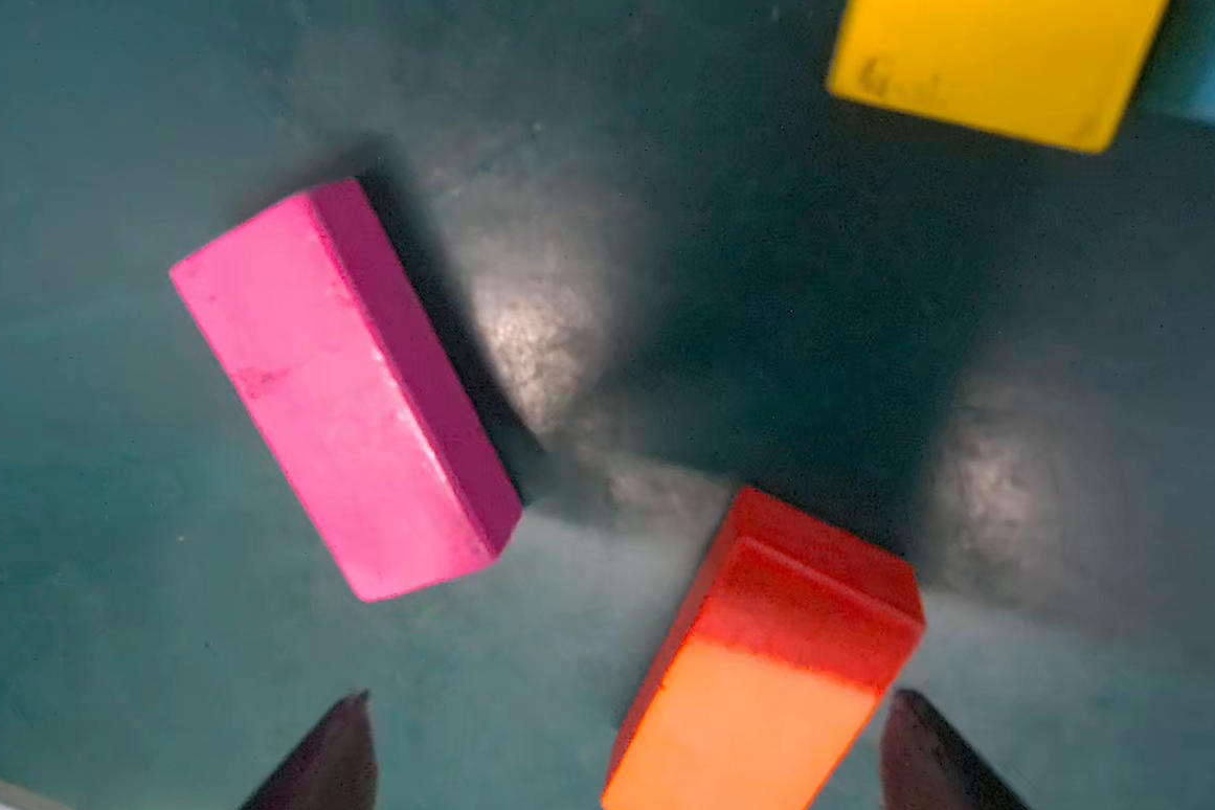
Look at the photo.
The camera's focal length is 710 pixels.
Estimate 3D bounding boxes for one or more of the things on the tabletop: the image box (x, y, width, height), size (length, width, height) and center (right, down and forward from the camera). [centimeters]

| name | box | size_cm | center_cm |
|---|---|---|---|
| pink block | [172, 180, 349, 422] | [5.9, 3.0, 1.6] | [-3.9, -0.2, 11.6] |

